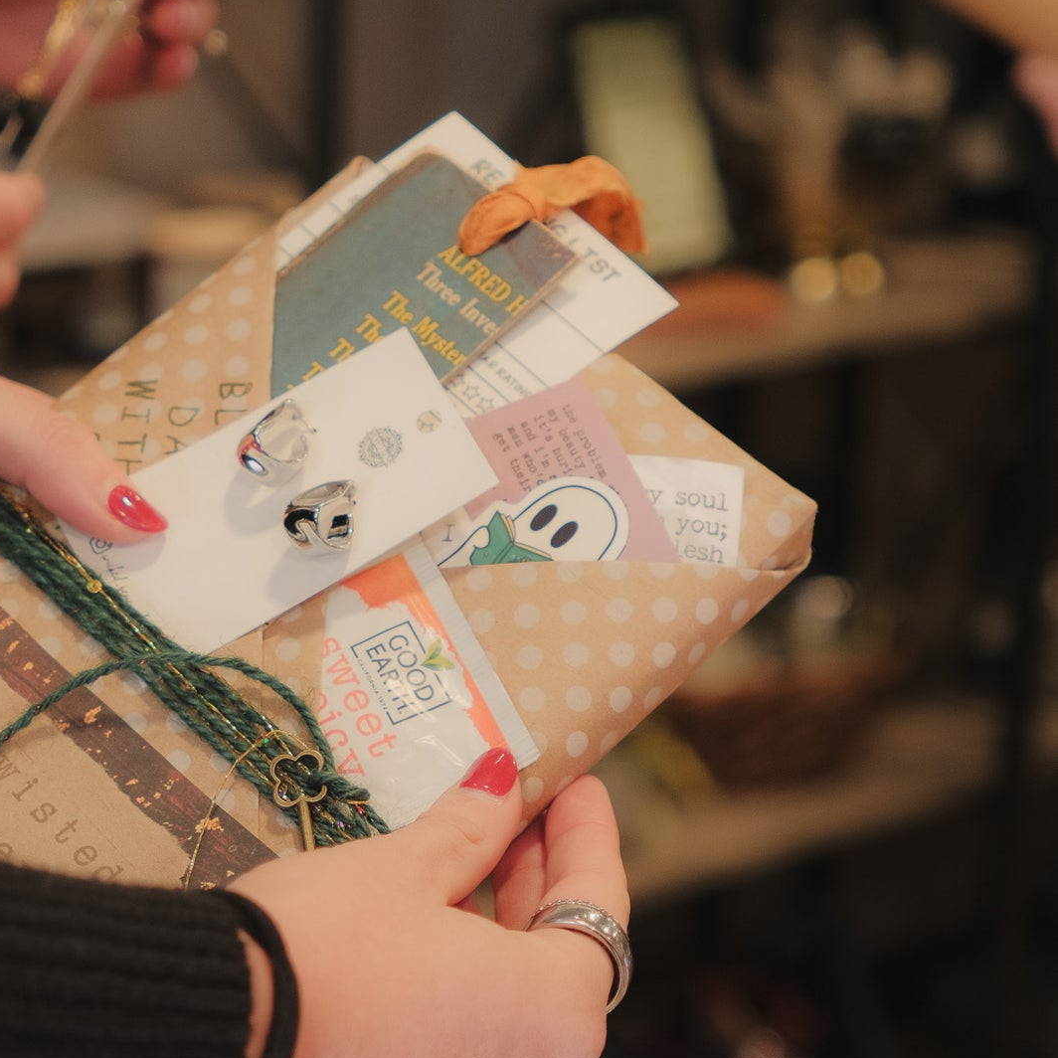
- Check the length of the earring display card located at <246, 509>.
A. 7.4 centimetres B. 13.4 centimetres
- A
- what is distance of the earring display card located at <246, 509> to the camera
A. 59.4 centimetres B. 39.6 centimetres
- A
